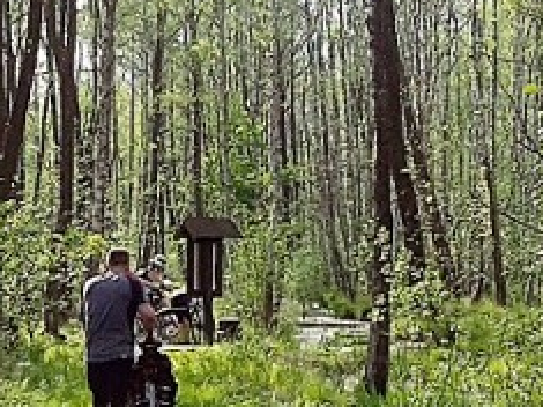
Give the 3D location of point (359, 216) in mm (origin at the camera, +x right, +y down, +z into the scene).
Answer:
(2500, 361, 36331)

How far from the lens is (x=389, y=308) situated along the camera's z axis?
11.7 meters

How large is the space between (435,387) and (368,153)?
76.1 feet

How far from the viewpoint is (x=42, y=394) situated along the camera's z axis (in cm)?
1161

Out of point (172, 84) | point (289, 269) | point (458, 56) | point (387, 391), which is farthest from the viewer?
point (172, 84)

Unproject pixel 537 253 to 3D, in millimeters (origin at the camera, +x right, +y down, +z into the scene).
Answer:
(1019, 191, 4822)

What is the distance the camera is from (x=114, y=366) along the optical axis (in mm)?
8779

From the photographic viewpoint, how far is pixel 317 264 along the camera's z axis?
28.9 metres

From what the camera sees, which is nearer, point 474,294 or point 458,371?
point 458,371

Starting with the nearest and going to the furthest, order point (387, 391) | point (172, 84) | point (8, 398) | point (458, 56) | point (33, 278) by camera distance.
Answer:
1. point (8, 398)
2. point (387, 391)
3. point (33, 278)
4. point (458, 56)
5. point (172, 84)

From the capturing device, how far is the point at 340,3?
3711 centimetres

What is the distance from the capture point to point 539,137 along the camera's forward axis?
4770 mm

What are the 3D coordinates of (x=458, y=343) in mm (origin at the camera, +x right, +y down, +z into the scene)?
(1800, 1352, 12175)

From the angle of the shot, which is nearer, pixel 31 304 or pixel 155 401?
pixel 155 401

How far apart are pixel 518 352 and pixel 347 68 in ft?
105

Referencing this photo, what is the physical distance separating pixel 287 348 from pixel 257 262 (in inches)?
114

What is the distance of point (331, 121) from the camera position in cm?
4270

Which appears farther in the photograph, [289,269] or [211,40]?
[211,40]

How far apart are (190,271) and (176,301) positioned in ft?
2.15

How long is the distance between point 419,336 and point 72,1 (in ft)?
32.4

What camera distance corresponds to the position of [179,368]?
1390cm

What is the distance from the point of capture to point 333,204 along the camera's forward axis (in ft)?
117

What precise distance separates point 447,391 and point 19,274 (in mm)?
6671
